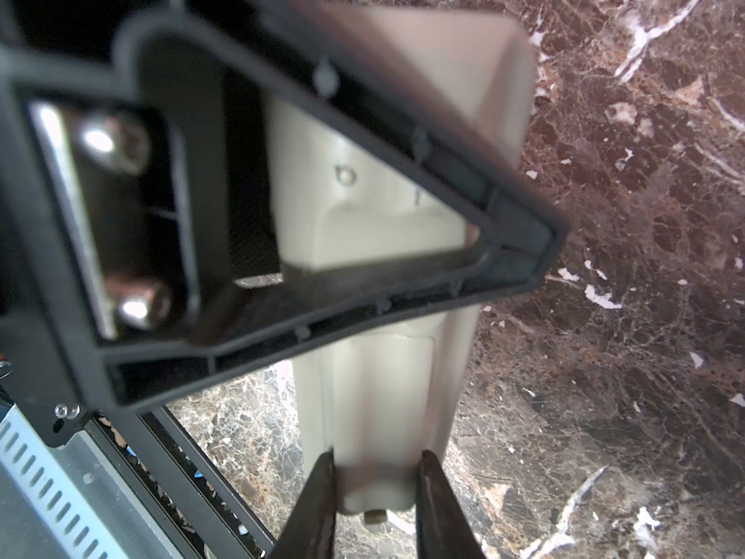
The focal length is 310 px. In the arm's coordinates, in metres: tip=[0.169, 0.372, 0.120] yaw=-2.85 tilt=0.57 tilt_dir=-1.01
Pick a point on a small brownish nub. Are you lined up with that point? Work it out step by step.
Small brownish nub: pixel (375, 518)
Going straight down, the gripper lands at: (369, 469)
Error right in the image ≈ 0.003 m
Error up in the image ≈ -0.011 m
Image right, in the arm's axes = (cos(yaw), sin(yaw)) = (cos(-2.85), sin(-2.85)) = (-0.958, -0.287)
Image up, in the arm's axes = (-sin(yaw), cos(yaw)) = (0.287, -0.958)
Move = error right · image right + error up · image up = 0.003 · (-0.958, -0.287) + (-0.011) · (0.287, -0.958) = (-0.006, 0.010) m
Target = tip + move = (0.169, 0.372) + (-0.006, 0.010) = (0.163, 0.382) m
Distance to move = √((-0.006)² + 0.010²) = 0.012 m
Lined up (within 0.02 m)? 0.012 < 0.02, so yes
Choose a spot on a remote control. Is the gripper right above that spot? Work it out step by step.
Remote control: pixel (389, 411)
Going straight down, the gripper lands at: (369, 469)
Error right in the image ≈ 0.009 m
Error up in the image ≈ 0.021 m
Image right, in the arm's axes = (cos(yaw), sin(yaw)) = (cos(-2.85), sin(-2.85)) = (-0.958, -0.287)
Image up, in the arm's axes = (-sin(yaw), cos(yaw)) = (0.287, -0.958)
Move = error right · image right + error up · image up = 0.009 · (-0.958, -0.287) + 0.021 · (0.287, -0.958) = (-0.003, -0.023) m
Target = tip + move = (0.169, 0.372) + (-0.003, -0.023) = (0.166, 0.349) m
Distance to move = √((-0.003)² + (-0.023)²) = 0.023 m
Lined up (within 0.02 m)? 0.023 ≥ 0.02, so no
